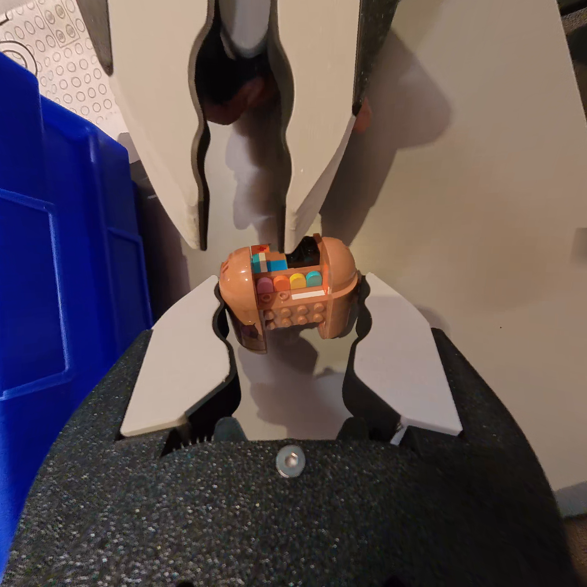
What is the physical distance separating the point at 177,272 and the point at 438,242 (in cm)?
18.1

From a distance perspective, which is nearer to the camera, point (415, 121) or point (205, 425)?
point (205, 425)

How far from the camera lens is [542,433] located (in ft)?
0.448

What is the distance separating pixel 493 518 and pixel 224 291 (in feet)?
0.321

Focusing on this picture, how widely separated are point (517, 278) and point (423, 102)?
4.68 inches

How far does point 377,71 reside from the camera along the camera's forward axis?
15.7cm

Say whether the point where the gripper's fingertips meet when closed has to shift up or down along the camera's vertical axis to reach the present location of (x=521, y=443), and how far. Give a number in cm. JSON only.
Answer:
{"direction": "down", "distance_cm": 4.4}

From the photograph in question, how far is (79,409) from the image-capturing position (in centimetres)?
6.3

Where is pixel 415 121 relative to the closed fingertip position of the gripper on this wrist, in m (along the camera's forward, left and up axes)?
(0.008, -0.076, 0.097)

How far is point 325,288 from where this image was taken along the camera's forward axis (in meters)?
0.114

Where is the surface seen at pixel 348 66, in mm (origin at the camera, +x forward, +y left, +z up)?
(82, -18, 75)

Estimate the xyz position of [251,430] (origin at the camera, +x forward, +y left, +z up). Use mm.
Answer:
(174, 29, -96)

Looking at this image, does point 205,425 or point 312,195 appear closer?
point 205,425

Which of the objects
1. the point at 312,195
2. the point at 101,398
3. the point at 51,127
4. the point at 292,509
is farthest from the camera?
the point at 51,127

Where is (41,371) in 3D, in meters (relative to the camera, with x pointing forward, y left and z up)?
(0.098, 0.100, -0.031)

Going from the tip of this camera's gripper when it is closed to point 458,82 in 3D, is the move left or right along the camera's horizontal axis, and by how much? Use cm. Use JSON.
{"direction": "right", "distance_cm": 9.9}

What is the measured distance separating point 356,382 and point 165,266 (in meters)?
0.174

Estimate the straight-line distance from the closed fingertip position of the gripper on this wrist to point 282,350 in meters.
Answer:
0.055

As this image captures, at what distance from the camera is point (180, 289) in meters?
0.187

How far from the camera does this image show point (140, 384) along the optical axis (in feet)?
0.228

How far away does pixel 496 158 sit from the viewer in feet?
0.468

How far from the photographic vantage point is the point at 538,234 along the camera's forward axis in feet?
0.452

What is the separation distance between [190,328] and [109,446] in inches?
1.57

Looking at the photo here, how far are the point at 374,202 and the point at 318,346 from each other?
100 mm

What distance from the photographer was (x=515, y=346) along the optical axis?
140 mm

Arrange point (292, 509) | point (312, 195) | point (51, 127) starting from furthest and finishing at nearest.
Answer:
point (51, 127) → point (312, 195) → point (292, 509)
